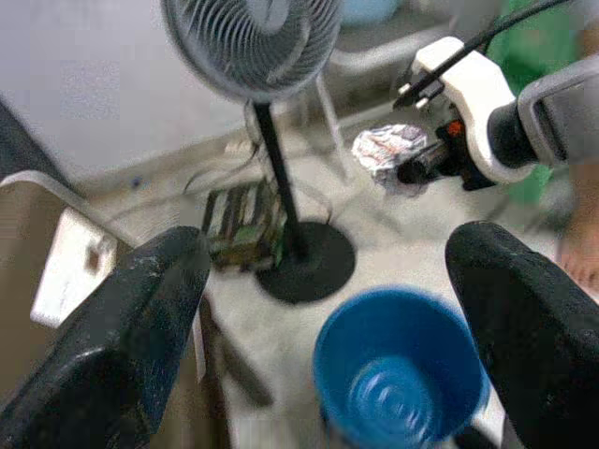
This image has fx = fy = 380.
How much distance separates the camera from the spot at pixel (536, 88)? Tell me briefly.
Approximately 239 mm.

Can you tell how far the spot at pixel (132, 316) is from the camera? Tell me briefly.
About 62 mm.

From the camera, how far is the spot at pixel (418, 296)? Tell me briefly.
676 mm or so.

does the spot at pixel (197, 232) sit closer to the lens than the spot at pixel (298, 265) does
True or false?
true

